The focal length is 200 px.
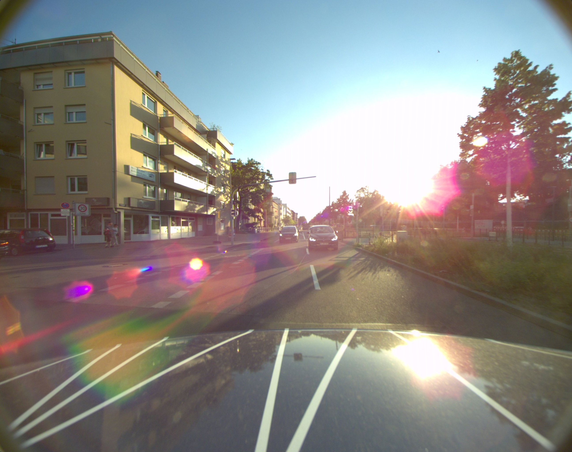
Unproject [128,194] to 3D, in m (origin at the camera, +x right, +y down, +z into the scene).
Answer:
(-13.03, -2.72, 16.46)

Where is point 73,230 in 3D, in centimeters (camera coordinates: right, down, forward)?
(-1455, 14, 1367)

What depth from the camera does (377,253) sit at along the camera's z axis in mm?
10190

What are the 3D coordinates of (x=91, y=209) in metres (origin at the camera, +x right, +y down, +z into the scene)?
(-15.19, -1.48, 15.61)

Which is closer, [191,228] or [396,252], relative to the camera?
[396,252]

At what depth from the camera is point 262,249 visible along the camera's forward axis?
15.2 meters

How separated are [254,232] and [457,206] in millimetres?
33203

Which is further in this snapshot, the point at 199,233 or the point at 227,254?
the point at 199,233

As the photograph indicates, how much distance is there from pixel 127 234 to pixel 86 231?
134 inches

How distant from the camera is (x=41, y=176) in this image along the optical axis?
16019mm

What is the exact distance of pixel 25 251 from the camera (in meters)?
11.4

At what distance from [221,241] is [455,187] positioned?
67.5 m

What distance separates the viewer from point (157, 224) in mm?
19987

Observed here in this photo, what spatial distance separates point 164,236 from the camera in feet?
69.1

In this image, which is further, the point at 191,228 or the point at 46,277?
the point at 191,228

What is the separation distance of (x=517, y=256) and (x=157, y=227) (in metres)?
24.3

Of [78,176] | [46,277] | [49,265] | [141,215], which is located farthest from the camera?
[141,215]

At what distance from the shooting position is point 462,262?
593 centimetres

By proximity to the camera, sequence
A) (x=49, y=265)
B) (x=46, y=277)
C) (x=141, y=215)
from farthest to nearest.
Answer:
(x=141, y=215) → (x=49, y=265) → (x=46, y=277)

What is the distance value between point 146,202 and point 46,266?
10.3m

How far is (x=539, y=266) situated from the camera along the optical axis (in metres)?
4.38

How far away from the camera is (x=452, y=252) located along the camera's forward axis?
22.7 feet

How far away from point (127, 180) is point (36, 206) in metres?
7.41
